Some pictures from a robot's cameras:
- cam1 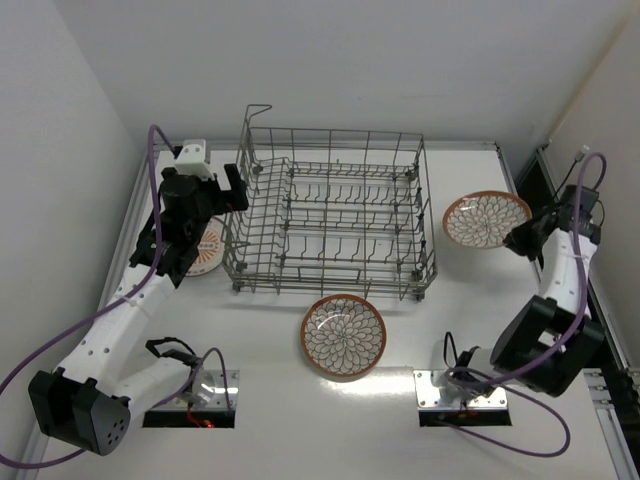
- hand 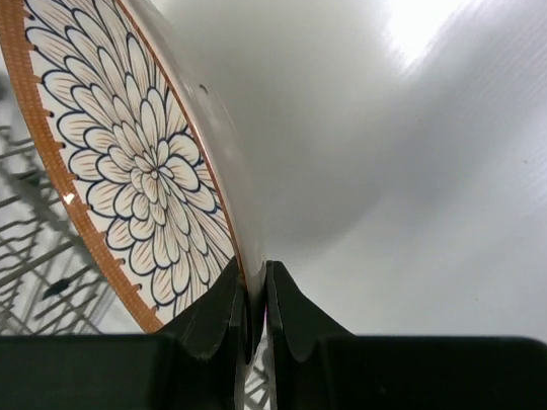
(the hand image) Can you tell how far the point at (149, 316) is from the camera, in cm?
Roughly 22.4 centimetres
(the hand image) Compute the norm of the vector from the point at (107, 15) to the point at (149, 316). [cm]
Roughly 15.5 centimetres
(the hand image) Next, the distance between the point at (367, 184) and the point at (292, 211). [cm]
Roughly 6.1 centimetres
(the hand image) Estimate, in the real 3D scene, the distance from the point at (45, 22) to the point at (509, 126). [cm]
Roughly 24.6 centimetres
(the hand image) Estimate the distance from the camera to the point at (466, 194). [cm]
Roughly 25.2 centimetres
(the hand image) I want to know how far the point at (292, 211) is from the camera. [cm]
Roughly 30.5 centimetres
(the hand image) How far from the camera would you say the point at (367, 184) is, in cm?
Roughly 27.5 centimetres
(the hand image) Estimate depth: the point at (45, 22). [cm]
Roughly 17.7 centimetres
